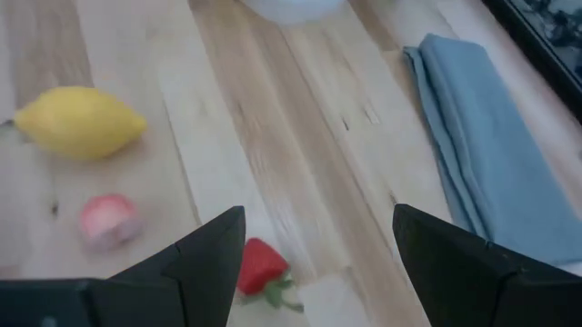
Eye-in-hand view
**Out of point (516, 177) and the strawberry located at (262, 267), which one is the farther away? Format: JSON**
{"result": "point (516, 177)"}

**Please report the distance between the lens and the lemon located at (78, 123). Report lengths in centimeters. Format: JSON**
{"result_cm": 16.0}

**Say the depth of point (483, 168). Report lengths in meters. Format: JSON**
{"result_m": 0.258}

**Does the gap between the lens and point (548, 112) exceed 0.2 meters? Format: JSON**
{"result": true}

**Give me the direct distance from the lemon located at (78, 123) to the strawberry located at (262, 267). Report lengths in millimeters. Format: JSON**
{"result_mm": 128}

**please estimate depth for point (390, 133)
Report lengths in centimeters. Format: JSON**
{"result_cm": 26.6}

